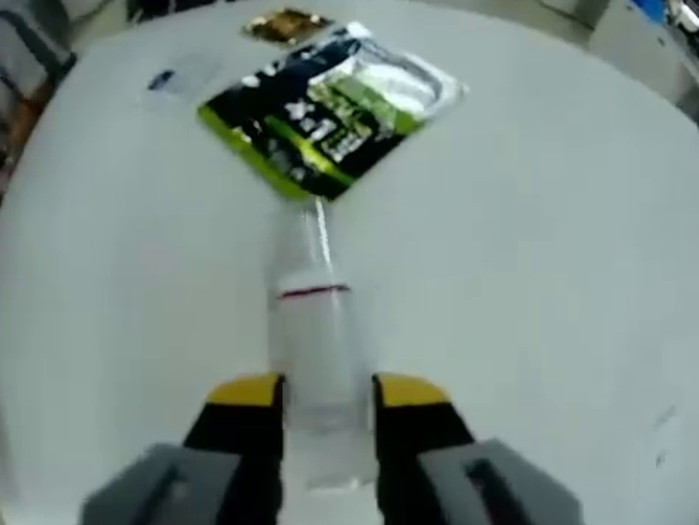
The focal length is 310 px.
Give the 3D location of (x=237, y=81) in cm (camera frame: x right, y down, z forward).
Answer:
(-7.9, -12.8, 18.2)

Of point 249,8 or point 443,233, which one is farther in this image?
point 249,8

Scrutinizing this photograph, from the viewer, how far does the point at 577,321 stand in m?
0.150

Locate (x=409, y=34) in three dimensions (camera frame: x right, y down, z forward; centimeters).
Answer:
(5.7, -19.9, 21.4)

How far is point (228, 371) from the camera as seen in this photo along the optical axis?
13.0 centimetres

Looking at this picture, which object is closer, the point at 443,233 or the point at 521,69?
the point at 443,233

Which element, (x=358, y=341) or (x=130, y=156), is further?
(x=130, y=156)

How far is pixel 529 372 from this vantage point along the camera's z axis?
0.140 m

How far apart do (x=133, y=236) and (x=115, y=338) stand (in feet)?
0.197

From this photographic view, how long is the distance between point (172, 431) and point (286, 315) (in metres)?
0.087

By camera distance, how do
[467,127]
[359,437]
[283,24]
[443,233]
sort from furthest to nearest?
[283,24]
[467,127]
[443,233]
[359,437]

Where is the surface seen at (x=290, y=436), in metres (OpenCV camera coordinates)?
(-0.026, 0.081, 0.124)

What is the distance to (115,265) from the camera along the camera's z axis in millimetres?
139

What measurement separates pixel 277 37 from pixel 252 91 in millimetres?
73

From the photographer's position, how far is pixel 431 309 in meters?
0.147

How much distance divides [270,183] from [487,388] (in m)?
0.158

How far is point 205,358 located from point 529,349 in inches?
6.55

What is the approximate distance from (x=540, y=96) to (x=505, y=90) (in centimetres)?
4.4

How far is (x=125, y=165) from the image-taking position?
6.22 inches

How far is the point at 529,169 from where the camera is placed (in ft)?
0.586

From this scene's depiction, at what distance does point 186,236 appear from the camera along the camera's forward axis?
14.8 centimetres

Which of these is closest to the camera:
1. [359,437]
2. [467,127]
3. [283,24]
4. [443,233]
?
[359,437]

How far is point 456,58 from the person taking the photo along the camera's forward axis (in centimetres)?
20.9
